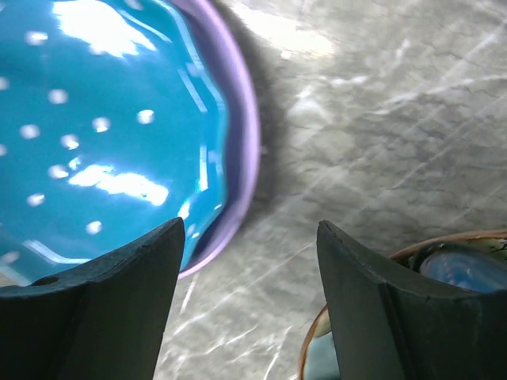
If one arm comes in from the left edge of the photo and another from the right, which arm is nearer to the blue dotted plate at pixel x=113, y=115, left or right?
left
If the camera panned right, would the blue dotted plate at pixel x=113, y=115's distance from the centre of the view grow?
yes
